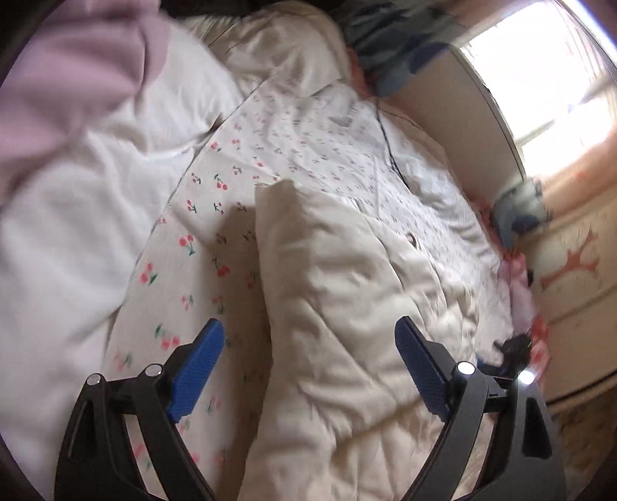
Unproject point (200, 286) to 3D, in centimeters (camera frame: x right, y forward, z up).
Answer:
(-8.2, 16.8, -2.1)

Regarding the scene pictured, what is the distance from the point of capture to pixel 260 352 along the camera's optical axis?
0.588 ft

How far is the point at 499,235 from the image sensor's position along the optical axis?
1.029 metres

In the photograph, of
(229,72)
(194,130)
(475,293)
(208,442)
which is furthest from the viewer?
(475,293)

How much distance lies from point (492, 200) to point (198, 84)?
148.0 cm

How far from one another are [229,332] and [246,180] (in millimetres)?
164

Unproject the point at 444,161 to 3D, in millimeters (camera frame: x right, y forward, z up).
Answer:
(580, 832, 415)

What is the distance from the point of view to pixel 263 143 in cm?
30.0

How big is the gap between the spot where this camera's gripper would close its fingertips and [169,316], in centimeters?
9.7

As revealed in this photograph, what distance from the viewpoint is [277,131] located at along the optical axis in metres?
0.338

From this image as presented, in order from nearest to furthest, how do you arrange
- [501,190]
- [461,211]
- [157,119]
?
[157,119], [461,211], [501,190]

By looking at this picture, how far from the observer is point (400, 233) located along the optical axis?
17.71 inches

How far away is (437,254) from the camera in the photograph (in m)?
0.552

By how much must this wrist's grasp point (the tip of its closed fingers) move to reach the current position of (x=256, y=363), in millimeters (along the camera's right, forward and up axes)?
(-40, 42, -48)

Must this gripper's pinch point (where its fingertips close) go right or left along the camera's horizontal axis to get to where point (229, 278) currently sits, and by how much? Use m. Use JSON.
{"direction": "left", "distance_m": 0.064}

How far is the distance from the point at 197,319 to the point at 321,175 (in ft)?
0.954

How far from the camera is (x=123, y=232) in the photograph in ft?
0.405

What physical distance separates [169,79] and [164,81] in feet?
0.041

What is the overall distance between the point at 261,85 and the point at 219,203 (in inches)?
11.22

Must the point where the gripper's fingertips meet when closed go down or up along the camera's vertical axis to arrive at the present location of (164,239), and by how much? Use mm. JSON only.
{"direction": "up", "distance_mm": 49}

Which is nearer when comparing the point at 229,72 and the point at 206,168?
the point at 206,168

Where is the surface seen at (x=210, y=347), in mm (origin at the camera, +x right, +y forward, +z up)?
(-40, 89, -37)

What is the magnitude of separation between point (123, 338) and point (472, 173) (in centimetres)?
134.7

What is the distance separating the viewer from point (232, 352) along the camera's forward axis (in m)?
0.164

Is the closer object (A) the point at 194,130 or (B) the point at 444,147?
(A) the point at 194,130

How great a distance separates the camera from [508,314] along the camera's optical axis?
798mm

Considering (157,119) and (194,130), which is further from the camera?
(194,130)
